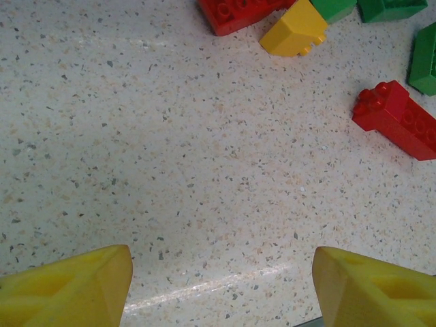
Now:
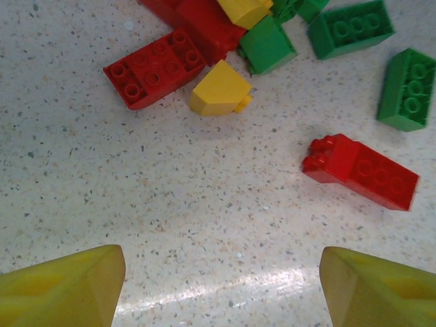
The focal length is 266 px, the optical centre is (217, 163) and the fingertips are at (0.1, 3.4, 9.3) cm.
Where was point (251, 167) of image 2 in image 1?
[311, 108]
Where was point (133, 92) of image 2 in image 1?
[224, 11]
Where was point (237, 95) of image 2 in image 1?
[318, 30]
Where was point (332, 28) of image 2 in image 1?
out of view
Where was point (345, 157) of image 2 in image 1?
[398, 103]
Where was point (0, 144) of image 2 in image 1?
[79, 48]
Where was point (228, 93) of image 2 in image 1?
[312, 27]
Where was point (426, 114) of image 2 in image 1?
out of view
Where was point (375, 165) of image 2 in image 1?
[415, 116]
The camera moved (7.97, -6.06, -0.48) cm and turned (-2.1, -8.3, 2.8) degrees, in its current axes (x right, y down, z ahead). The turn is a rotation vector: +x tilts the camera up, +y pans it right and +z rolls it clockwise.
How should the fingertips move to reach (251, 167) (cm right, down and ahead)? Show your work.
Match in image 1: (311, 108)
Lens distortion: small
Without the rotation = (311, 108) rotated by (2.1, 8.3, -2.8) degrees = (355, 88)
Disparity in x = 355 - 251 = 104 px
Pixels from centre = 355 - 217 = 138 px
Depth = (focal length × move right - pixels from centre × move ahead) / disparity = (266 × 7.97 - 138 × (-0.48)) / 104 = (2120.02 - (-66.24)) / 104 = 2186.26 / 104 = 21.0 cm
Right of the camera = (x - centre x) × depth / focal length = (251 - 217) × 21.0 / 266 = 2.7 cm
Down from the camera = (y - centre y) × depth / focal length = (167 - 163) × 21.0 / 266 = 0.3 cm
Offset = (right, down, depth) - fingertips = (2.7, 0.3, 21.0) - (0.1, 3.4, 9.3) = (2.6, -3.1, 11.7) cm
Would the fingertips close on that exact spot? no
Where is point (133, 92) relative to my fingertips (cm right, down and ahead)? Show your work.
Match in image 1: (224, 11)
Lens distortion: small
Without the rotation = (224, 11) rotated by (2.1, 8.3, -2.8) degrees = (256, -5)
Disparity in x = 256 - 133 = 123 px
Pixels from centre = 256 - 217 = 39 px
Depth = (focal length × move right - pixels from centre × move ahead) / disparity = (266 × 7.97 - 39 × (-0.48)) / 123 = (2120.02 - (-18.72)) / 123 = 2138.74 / 123 = 17.4 cm
Right of the camera = (x - centre x) × depth / focal length = (133 - 217) × 17.4 / 266 = -5.5 cm
Down from the camera = (y - centre y) × depth / focal length = (92 - 163) × 17.4 / 266 = -4.6 cm
Offset = (right, down, depth) - fingertips = (-5.5, -4.6, 17.4) - (0.1, 3.4, 9.3) = (-5.6, -8.0, 8.1) cm
Would the fingertips close on that exact spot? no
